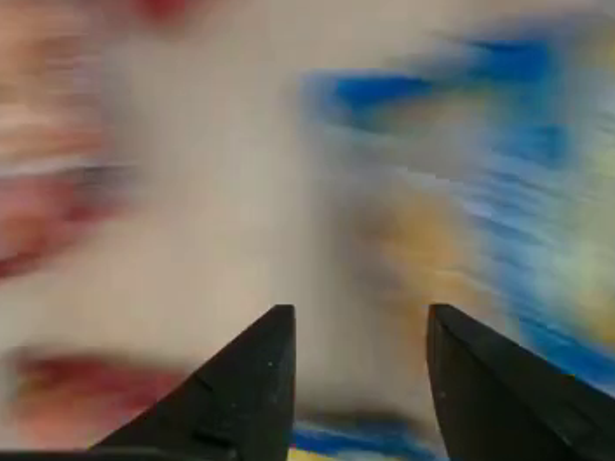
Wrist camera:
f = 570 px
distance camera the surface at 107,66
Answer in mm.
221 millimeters.
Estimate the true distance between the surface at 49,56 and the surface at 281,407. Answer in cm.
Roughly 20.0 centimeters.
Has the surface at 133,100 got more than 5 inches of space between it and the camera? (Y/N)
Y.
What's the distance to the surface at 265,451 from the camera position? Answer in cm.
Roughly 7.0 centimeters from the viewpoint.
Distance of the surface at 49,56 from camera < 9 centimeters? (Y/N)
N.
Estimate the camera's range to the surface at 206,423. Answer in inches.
Looks like 2.5 inches.
